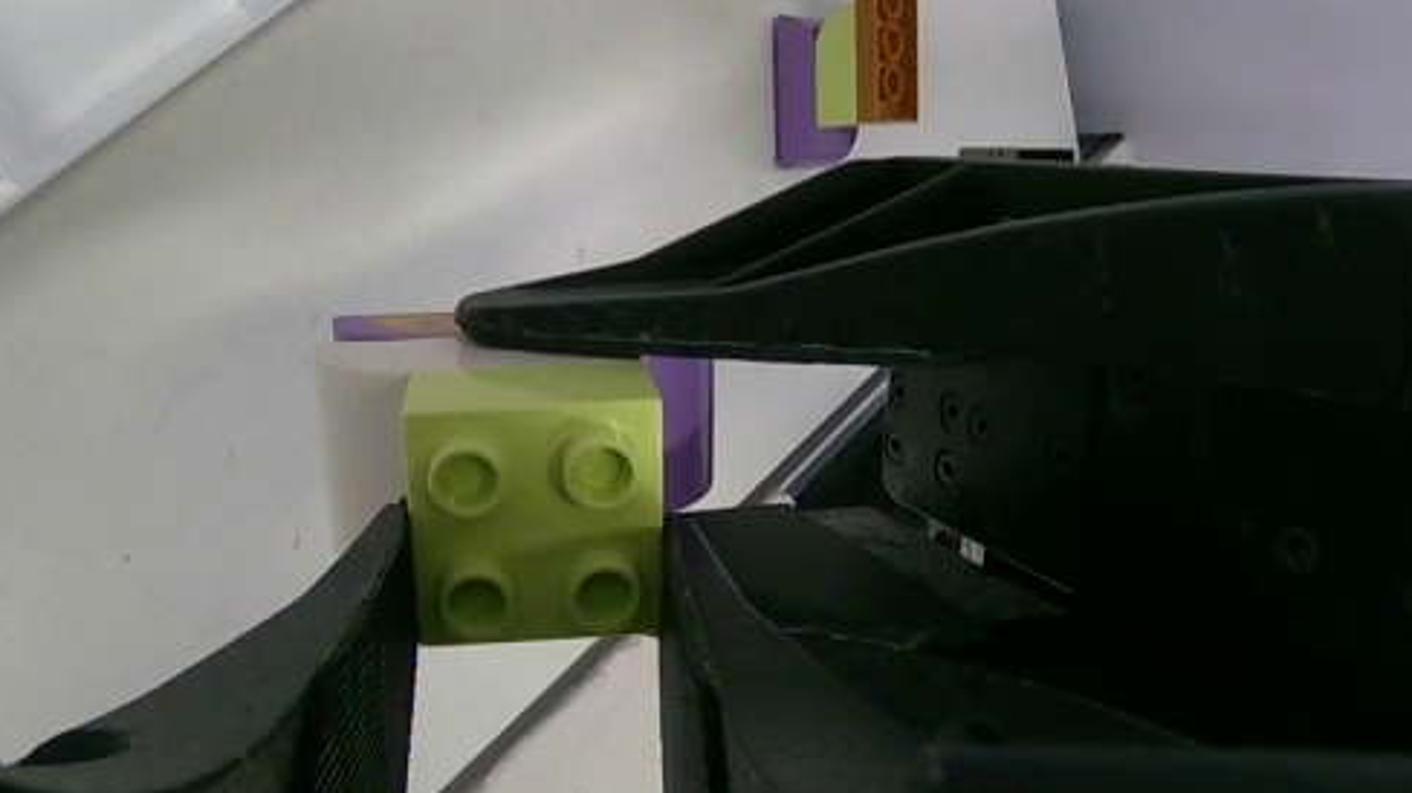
Input: Taking x as the pixel column, increasing rightward, which object would argmin over x return: the orange-brown brick at x=886, y=33 or the lime green brick at x=530, y=502?
Output: The lime green brick
Input: Which horizontal direction in the camera image points from the lime green brick at x=530, y=502 toward the orange-brown brick at x=886, y=33: right or left?
Output: Right
Input: After rotating the image 180 degrees, would the orange-brown brick at x=886, y=33 be shown lower than the lime green brick at x=530, y=502?
Output: Yes
